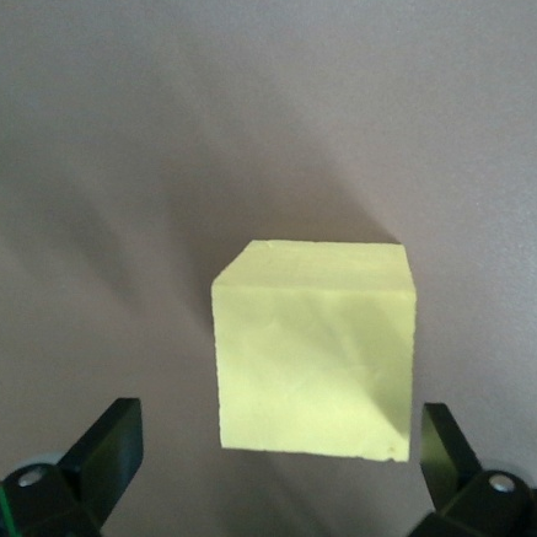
What vertical offset, in the gripper frame, lies between the pale yellow foam cube and the gripper's approach axis (centimeters)?
4.2 up
How far left or right should I steer the arm to line up with the pale yellow foam cube (centimeters)?
1.1 right
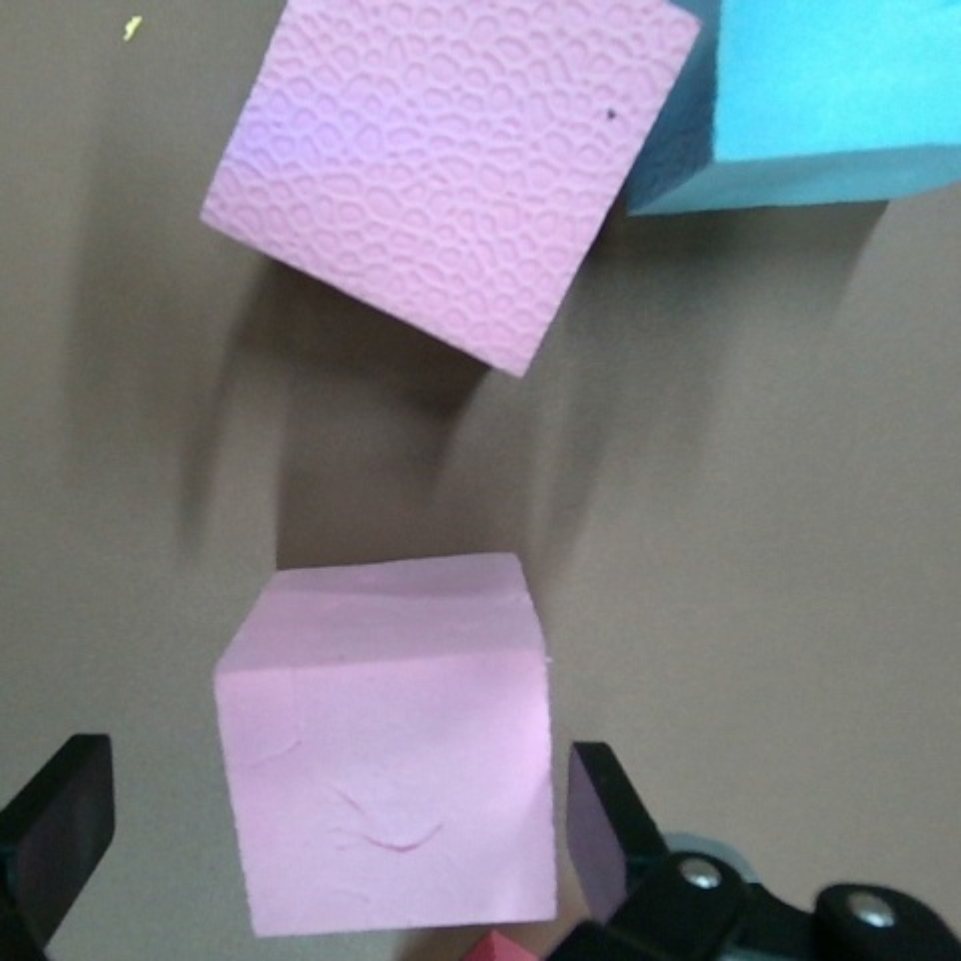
What vertical offset, in the gripper frame, lies between the pink block located at (431, 155) and the gripper's approach axis (centimeters)?
11.8 up
How far left or right should I steer the arm to line up with the small matte pink foam cube located at (381, 689) (centimeters)?
0.9 right
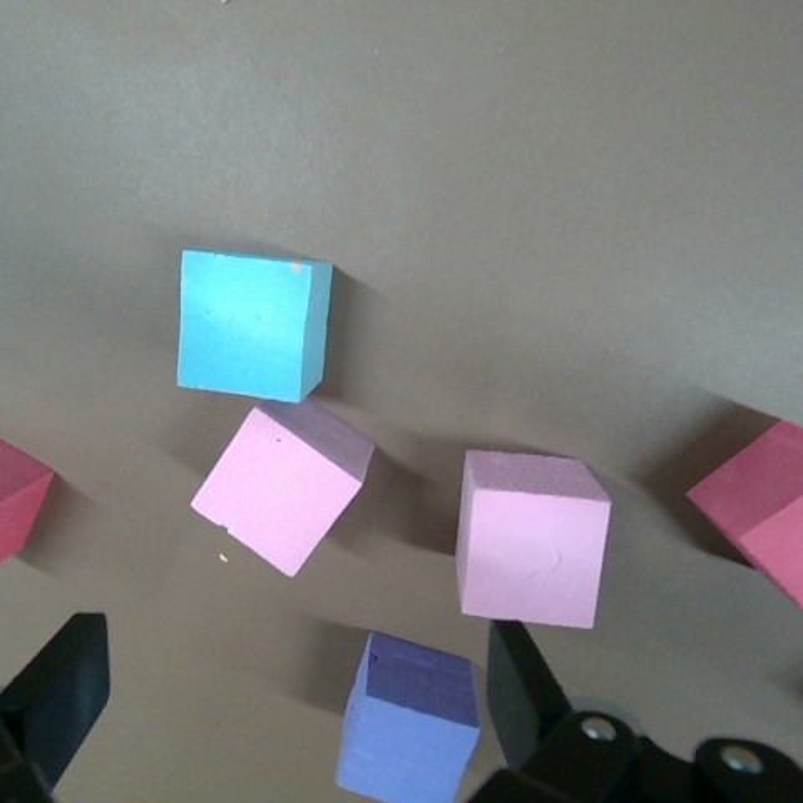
What vertical offset, in the gripper frame, lies between the purple-blue block located at (410, 731) and the gripper's approach axis (centimeters)?
11.2 down
How far left or right should I steer the arm to line up with the red block located at (790, 501) (centimeters)?
20.1 right
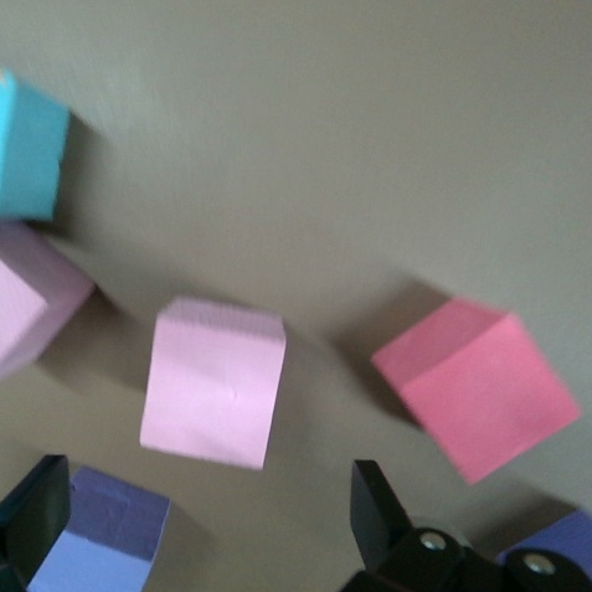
What vertical offset, in the gripper frame, lies between the purple block located at (216, 353) and the gripper's approach axis (centimeters)?
3.4 up
How far left or right should I steer the arm to line up with the purple-blue block located at (103, 552) (centimeters)?
5.9 left
